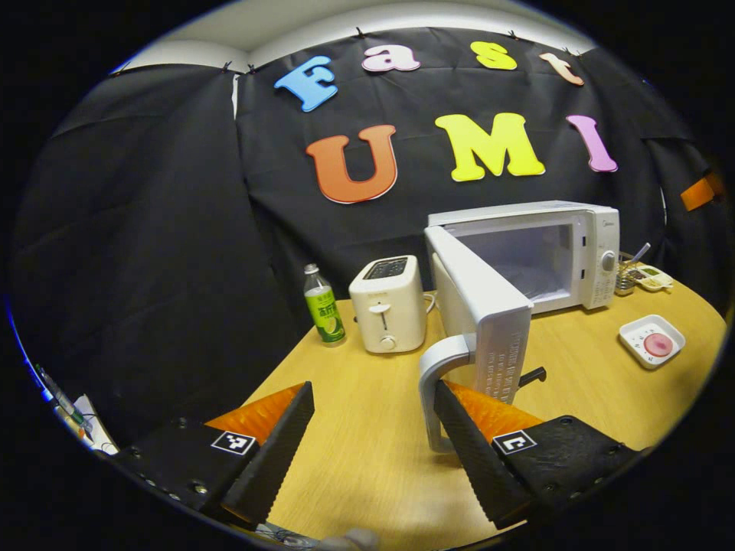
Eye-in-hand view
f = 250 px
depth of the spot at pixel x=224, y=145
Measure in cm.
62.6 centimeters

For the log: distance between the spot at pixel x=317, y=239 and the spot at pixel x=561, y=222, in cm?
67.4 centimeters

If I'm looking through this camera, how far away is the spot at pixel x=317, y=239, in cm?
77.1 centimeters

